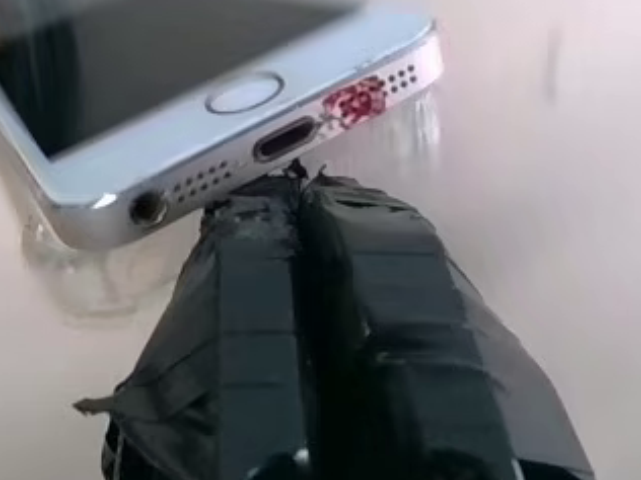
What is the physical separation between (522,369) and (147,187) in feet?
0.19

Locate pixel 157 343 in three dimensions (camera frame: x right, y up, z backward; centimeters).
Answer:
(-1.4, -0.9, -6.8)

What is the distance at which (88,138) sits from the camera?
113 mm

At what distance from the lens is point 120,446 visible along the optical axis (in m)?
0.06

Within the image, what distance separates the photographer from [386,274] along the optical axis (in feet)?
0.23

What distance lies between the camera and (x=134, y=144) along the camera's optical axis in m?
0.11

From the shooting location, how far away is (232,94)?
112 millimetres

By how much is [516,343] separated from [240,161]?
0.164 feet

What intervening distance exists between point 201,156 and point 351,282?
0.04 m

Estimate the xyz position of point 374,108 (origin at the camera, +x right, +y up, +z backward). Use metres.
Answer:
(0.007, 0.019, -0.113)

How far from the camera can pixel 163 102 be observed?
115 mm

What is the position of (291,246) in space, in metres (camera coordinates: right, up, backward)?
(-0.003, 0.000, -0.077)

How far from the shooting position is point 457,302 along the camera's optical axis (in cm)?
6.9

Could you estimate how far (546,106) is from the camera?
0.20 metres

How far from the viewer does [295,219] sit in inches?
3.35
